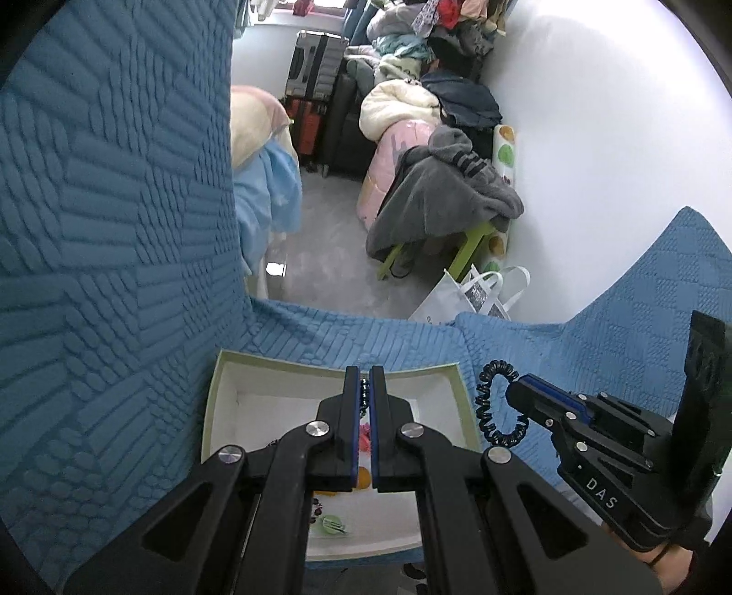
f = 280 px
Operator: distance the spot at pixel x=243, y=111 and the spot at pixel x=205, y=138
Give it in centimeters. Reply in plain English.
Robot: The spot at pixel x=205, y=138 lies at a distance from the spot at pixel x=243, y=111 of about 23.1 cm.
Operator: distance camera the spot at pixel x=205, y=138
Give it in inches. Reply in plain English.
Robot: The spot at pixel x=205, y=138 has a depth from the camera of 6.4 in.
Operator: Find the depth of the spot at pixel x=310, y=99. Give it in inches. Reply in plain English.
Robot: The distance between the lens and the spot at pixel x=310, y=99 is 47.2 in.
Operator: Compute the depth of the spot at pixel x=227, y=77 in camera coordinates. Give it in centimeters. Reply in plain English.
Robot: The z-distance from the camera to the spot at pixel x=227, y=77 is 15.4 cm.
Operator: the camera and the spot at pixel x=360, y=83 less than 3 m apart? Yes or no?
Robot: Yes.
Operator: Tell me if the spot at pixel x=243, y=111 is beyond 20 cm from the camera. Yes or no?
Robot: Yes.
